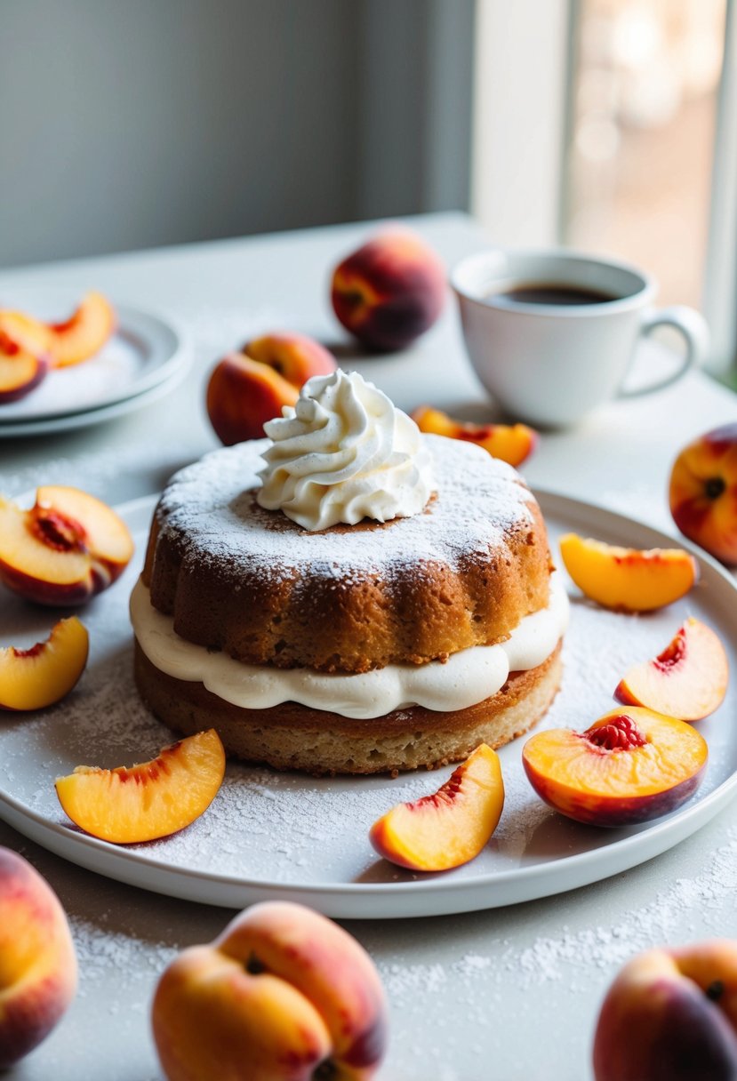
What is the distance between the whipped cream swirl at (x=345, y=456) and the peach slice at (x=617, y=766), measured point to point?
(A) 16 cm
(B) 29 cm
A
What is the distance between the peach cake at (x=348, y=595) and the white coffee cup at (x=563, y=333), measured point to point?
(A) 11 cm
(B) 29 cm
(C) 18 cm
(D) 6 cm
B
What is the distance between the whole peach at (x=261, y=383) and the spot at (x=611, y=883), measured point to point?
(A) 67 cm
(B) 35 cm
B
What is the distance between the spot at (x=271, y=468) and the spot at (x=163, y=266), measured point to point?
(A) 112 cm
(B) 236 cm
(C) 53 cm
(D) 496 cm
C
Which is farther from the spot the photo was taken from, the white coffee cup or the whipped cream swirl?
(A) the whipped cream swirl
(B) the white coffee cup
B
